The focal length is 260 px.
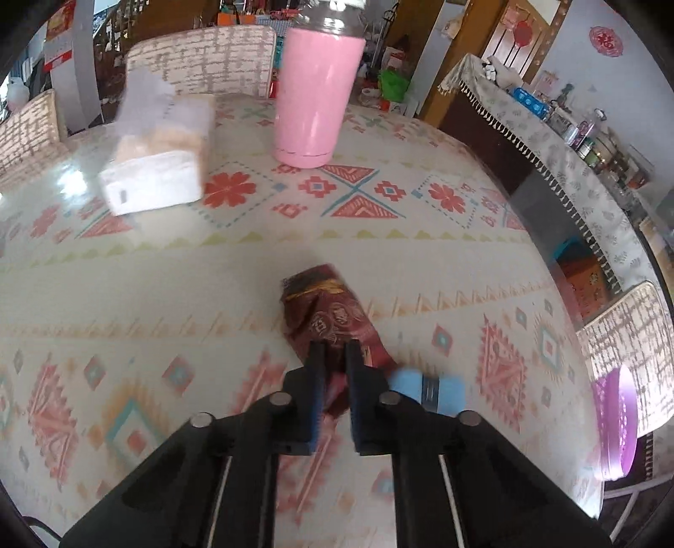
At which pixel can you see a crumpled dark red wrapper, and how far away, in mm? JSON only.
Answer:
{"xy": [324, 304], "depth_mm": 141}

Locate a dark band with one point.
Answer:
(430, 390)

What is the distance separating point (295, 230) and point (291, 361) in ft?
0.343

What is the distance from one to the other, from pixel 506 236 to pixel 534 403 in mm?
209

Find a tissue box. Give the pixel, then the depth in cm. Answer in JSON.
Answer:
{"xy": [160, 160], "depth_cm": 14.7}

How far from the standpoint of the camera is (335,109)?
198 mm

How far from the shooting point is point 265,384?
14.1cm

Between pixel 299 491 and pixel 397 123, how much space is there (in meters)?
0.490

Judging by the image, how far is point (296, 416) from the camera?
0.242 feet

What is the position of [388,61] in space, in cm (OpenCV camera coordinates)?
(64.9, -270.9, 229.7)

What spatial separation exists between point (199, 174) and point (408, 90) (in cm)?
297.1

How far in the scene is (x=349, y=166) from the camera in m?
0.268

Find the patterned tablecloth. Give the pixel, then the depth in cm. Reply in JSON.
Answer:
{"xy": [169, 274], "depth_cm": 16.0}

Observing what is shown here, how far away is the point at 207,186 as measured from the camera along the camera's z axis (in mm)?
210

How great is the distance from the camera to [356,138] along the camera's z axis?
310 millimetres

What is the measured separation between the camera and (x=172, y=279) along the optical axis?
0.159 m

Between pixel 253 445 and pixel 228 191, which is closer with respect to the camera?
pixel 253 445

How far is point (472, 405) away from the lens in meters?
0.159

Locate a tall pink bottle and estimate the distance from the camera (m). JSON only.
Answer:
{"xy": [316, 97], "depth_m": 0.181}

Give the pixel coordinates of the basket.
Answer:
(615,422)

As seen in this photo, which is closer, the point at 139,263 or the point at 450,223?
the point at 139,263

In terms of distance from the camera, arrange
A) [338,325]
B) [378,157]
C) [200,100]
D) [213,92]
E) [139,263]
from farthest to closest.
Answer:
[213,92]
[378,157]
[200,100]
[139,263]
[338,325]

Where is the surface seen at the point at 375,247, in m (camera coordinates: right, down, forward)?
(0.033, -0.028, 0.214)
